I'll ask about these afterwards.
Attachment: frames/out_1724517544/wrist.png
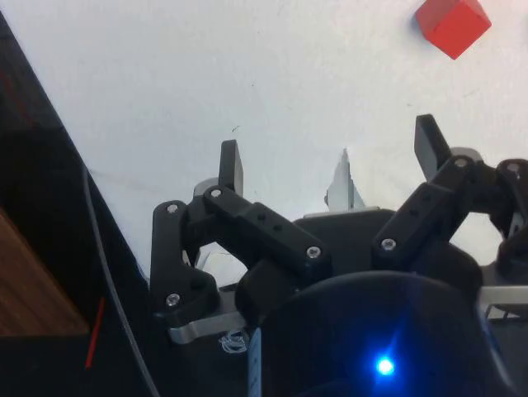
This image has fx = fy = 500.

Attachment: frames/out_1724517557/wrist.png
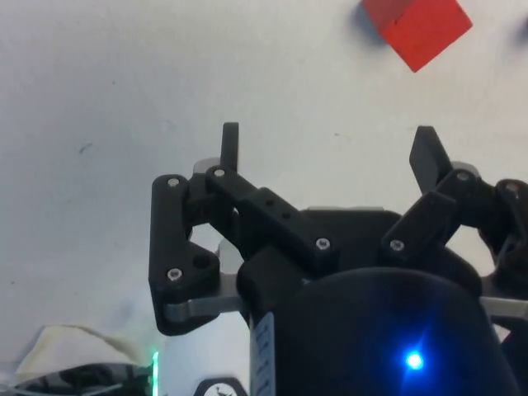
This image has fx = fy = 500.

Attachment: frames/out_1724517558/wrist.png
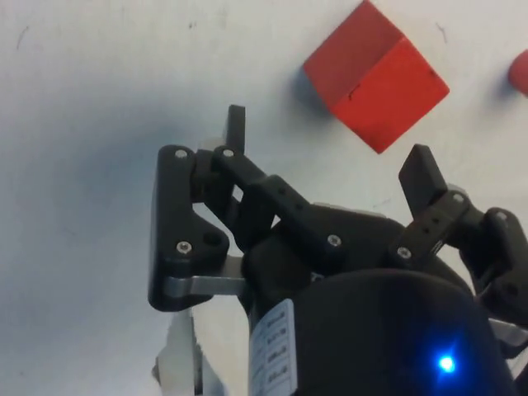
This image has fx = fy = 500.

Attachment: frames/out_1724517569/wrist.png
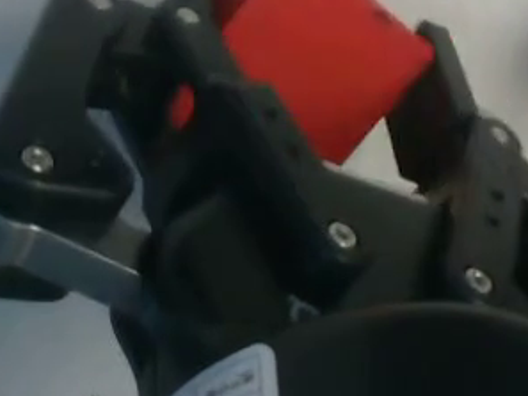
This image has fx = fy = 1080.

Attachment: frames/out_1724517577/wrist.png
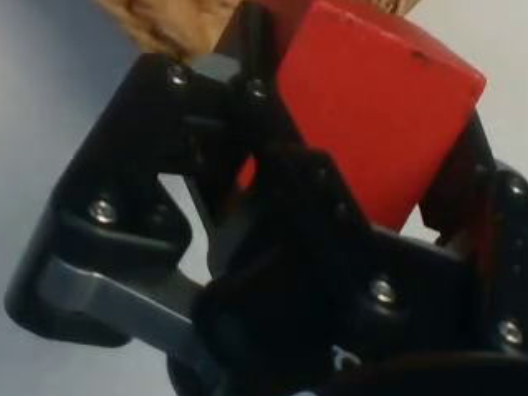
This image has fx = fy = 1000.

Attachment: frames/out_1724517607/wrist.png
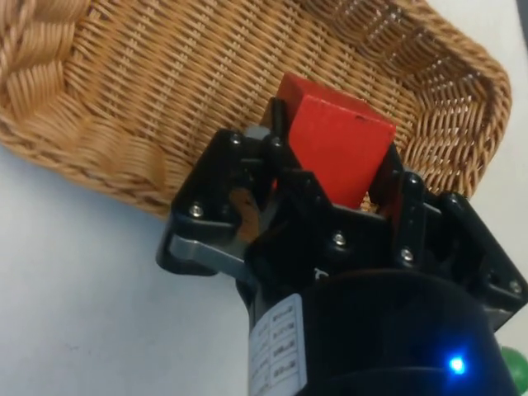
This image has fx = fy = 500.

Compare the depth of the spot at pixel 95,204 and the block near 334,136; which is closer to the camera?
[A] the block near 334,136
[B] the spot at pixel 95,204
A
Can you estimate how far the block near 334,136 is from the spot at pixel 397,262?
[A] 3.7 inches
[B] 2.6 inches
A
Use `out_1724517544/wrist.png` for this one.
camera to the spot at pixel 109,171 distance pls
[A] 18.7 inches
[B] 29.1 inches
B
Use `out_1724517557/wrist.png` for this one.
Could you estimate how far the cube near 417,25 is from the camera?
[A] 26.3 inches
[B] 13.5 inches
B
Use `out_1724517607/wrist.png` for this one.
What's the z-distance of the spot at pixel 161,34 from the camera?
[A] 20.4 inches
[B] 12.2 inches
B
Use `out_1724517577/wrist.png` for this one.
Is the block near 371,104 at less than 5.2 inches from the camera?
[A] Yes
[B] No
B
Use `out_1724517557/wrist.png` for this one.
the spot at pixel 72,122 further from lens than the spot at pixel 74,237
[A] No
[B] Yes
A
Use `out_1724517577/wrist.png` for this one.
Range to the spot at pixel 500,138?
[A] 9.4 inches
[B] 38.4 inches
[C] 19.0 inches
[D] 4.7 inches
C
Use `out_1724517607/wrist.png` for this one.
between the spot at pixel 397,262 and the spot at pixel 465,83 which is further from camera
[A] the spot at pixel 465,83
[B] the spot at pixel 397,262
A
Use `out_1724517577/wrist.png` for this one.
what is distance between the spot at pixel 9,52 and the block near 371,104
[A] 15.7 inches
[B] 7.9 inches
B
